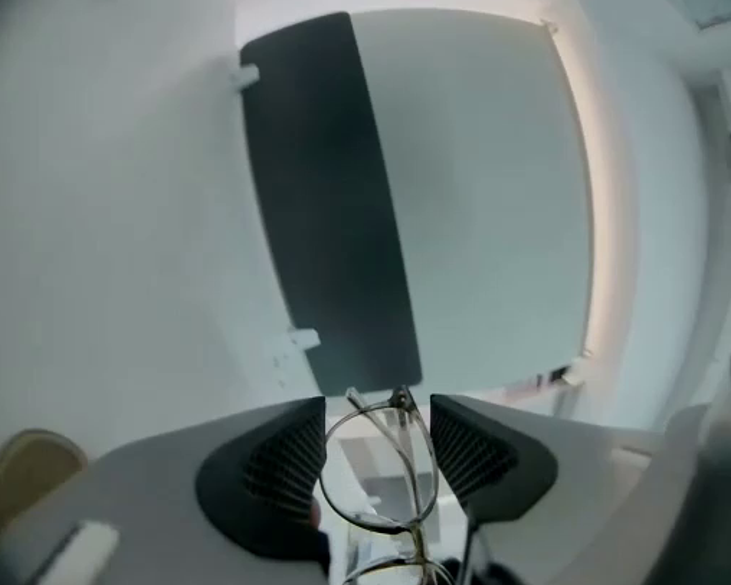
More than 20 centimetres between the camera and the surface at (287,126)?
Yes

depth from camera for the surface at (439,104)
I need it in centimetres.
About 45.0 centimetres

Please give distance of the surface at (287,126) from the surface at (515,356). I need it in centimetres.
About 91.6 centimetres

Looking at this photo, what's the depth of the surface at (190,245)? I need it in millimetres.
About 227 millimetres

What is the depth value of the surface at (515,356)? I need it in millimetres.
About 649 millimetres

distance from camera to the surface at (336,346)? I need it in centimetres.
About 43.6 centimetres

